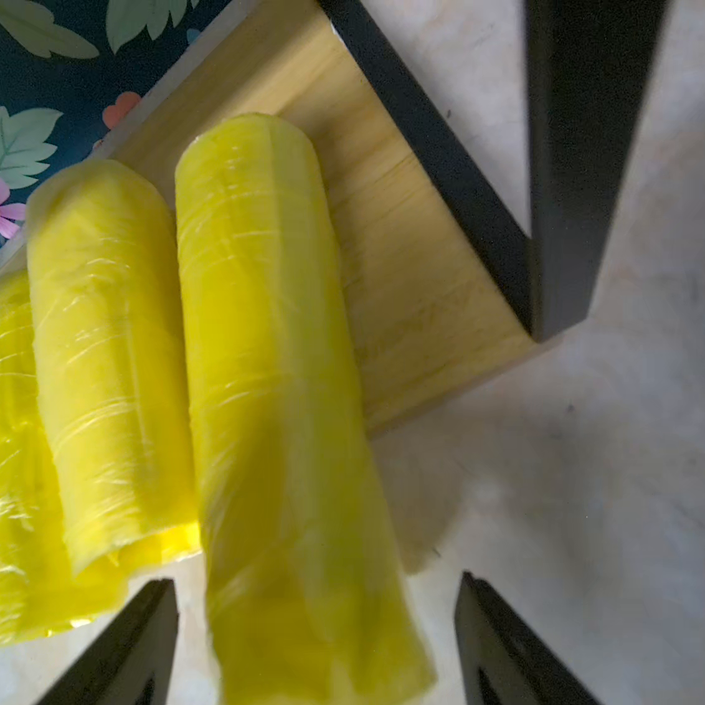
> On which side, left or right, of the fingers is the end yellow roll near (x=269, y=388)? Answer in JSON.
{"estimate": "left"}
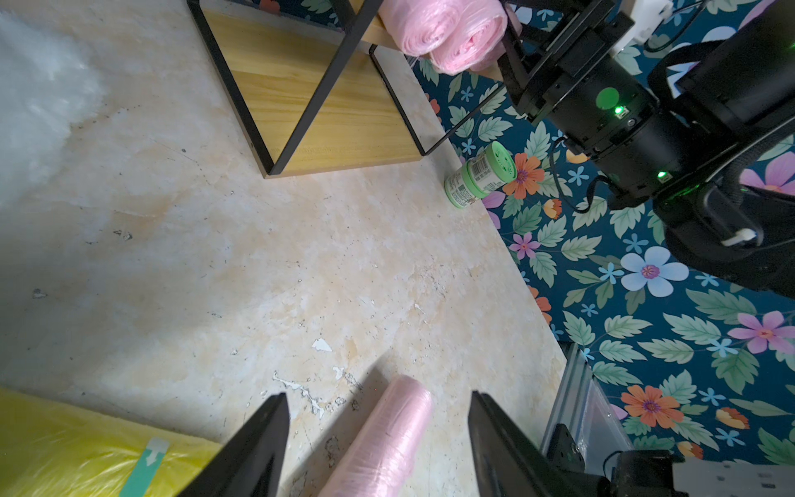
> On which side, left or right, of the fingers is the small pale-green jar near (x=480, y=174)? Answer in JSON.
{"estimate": "right"}
